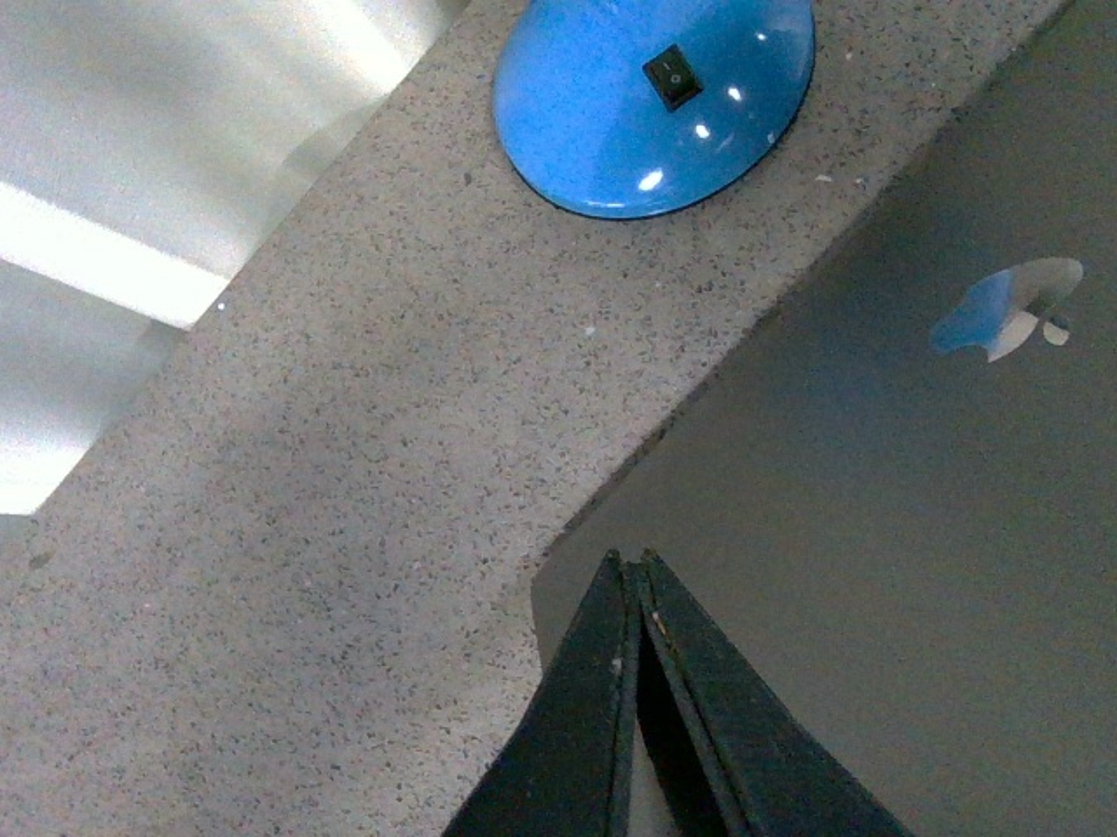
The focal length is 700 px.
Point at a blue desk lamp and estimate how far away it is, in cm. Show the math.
Pixel: (634, 105)
Endpoints: (494, 109), (796, 109)
Size in the image = 796 - 494 = 302 px
True size ≈ 13.2 cm
Depth = focal length · true size / size in the image = 700 · 13.2 / 302 = 30.6 cm
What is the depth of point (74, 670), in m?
0.350
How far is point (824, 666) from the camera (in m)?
0.223
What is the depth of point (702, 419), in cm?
26.0
